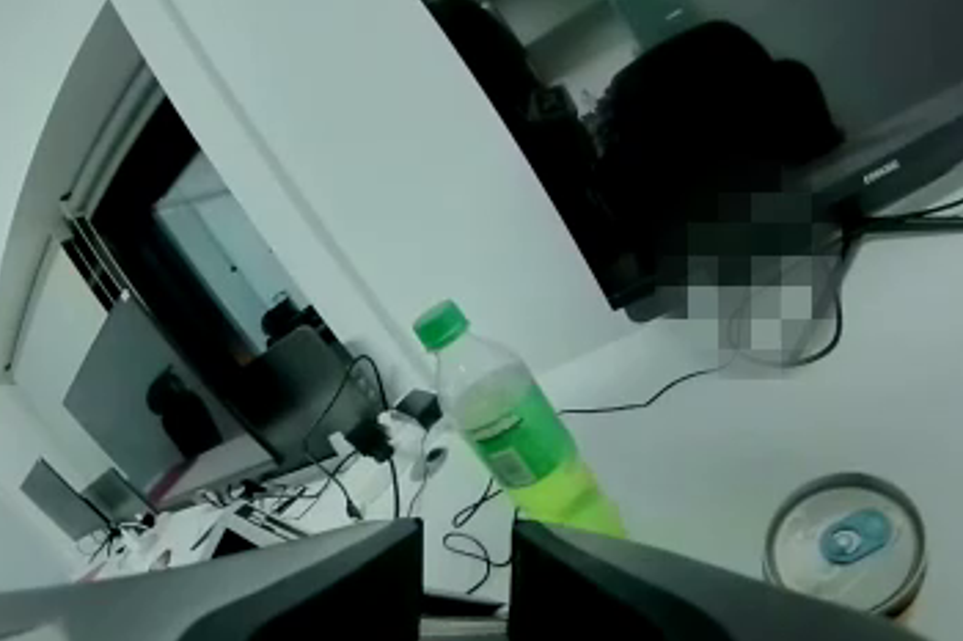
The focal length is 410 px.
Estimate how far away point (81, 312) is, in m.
1.124
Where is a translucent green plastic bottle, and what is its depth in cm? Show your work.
Position in the image: (485, 386)
Opposite edges: (481, 455), (550, 405)
Apparent size = √((550 - 481)² + (455 - 405)²) = 85 px
True size ≈ 5.2 cm
Depth = focal length × true size / apparent size = 410 × 5.2 / 85 = 25.1 cm
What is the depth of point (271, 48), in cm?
55.4
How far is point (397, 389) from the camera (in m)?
0.761
